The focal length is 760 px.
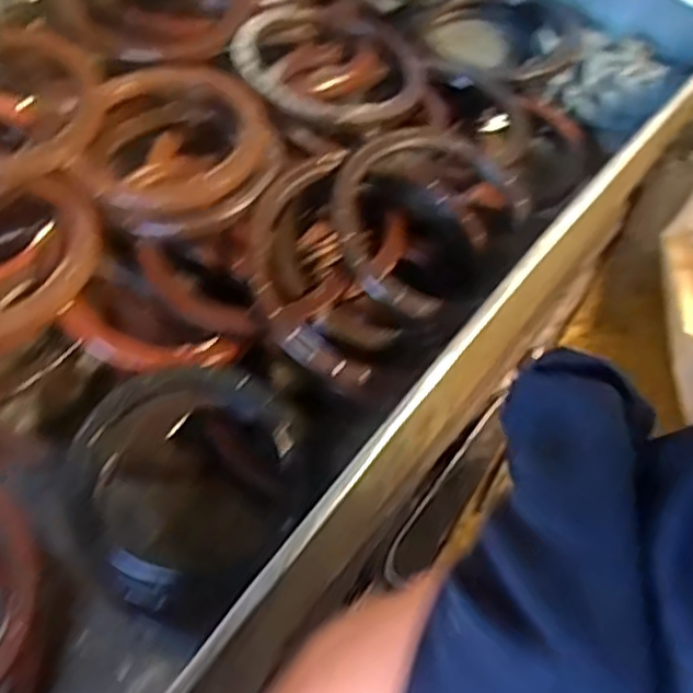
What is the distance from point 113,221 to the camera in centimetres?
52.9

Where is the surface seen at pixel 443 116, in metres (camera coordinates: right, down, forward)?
(0.087, -0.205, 0.675)

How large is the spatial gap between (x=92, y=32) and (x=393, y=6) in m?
0.281

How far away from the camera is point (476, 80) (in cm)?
66.6

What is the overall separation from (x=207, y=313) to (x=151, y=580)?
176 millimetres

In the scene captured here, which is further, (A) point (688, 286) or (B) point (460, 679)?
(A) point (688, 286)

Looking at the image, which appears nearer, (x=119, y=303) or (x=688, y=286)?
(x=119, y=303)

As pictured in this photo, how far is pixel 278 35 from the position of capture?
65.9cm

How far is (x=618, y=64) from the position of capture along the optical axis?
2.228 feet

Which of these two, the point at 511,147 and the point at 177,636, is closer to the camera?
the point at 177,636

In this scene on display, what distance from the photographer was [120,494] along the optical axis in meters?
0.512

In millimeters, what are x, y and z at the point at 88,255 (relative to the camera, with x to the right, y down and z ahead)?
(-172, -61, 506)

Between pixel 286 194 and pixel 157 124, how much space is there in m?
0.152

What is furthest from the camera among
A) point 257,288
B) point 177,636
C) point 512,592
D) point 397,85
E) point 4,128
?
point 397,85

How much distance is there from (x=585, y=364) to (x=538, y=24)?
656 millimetres

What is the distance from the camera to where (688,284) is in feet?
2.223

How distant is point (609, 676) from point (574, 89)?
65.4 cm

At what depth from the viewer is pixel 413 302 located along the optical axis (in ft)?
1.693

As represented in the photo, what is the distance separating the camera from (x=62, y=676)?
44.8 centimetres

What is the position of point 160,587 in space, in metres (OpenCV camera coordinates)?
(-0.106, 0.137, 0.432)

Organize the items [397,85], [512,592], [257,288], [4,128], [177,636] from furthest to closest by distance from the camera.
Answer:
[397,85]
[4,128]
[257,288]
[177,636]
[512,592]

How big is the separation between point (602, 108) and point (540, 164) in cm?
7.2

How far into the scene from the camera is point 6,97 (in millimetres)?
574
